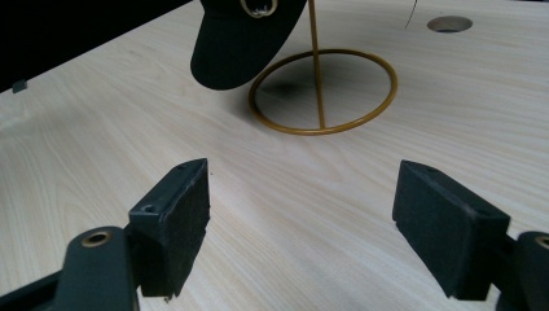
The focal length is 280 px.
Pick the farther one: the surface at (108,109) or the surface at (134,201).
The surface at (108,109)

Depth to the surface at (505,74), please.
26.6 cm

Next: depth of the surface at (91,103) minus depth of the surface at (541,188).
21.6 cm

what depth is the surface at (424,136) at
23.3 cm

The surface at (442,167) closer than 40 cm to the lens? True or false?
True

what's the real distance the surface at (505,74) to the surface at (91,103)
49.9 cm

How far does the surface at (108,109) sit from the surface at (541,188)?
45.0 cm

